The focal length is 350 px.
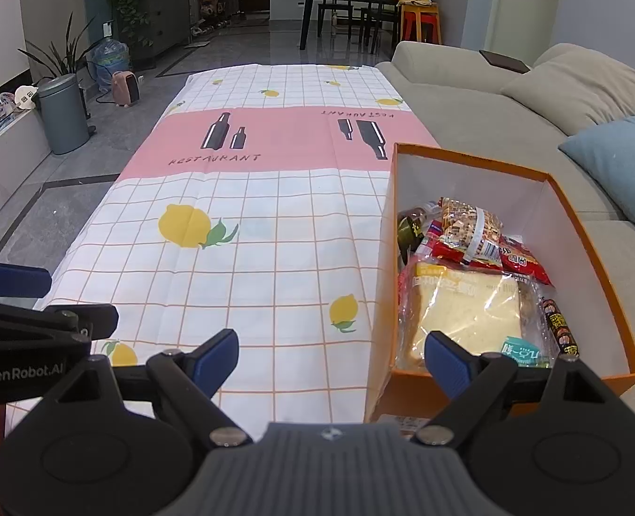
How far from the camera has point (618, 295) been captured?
1.194 feet

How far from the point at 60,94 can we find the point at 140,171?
1.413m

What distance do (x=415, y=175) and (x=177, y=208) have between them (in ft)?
1.090

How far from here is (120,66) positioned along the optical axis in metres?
2.111

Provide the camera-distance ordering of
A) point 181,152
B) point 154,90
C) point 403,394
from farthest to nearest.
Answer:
point 154,90, point 181,152, point 403,394

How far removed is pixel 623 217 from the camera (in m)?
0.516

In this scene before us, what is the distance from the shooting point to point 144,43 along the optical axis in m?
2.403

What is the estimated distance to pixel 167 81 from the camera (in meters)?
2.280

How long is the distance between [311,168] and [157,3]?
124.45 inches

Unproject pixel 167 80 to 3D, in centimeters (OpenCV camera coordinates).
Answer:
(-117.5, -135.7, 230.0)

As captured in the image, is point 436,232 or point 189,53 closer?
point 436,232

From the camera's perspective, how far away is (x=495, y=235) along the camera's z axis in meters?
0.333

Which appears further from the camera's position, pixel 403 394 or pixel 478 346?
pixel 478 346

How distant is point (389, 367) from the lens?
0.649 ft

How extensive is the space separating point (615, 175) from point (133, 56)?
3.341m

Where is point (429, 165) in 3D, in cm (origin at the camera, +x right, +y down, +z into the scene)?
(13.7, -11.4, 40.6)

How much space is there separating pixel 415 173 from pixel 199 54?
3.405 m

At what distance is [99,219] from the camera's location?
46.6cm

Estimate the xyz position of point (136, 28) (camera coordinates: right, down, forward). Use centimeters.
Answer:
(-159.0, -195.6, 227.1)

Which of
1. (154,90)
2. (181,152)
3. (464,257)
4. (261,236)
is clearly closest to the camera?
(464,257)

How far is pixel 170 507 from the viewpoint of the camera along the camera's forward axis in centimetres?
3.8

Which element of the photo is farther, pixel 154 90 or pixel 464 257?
pixel 154 90

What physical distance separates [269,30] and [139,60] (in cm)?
202.5
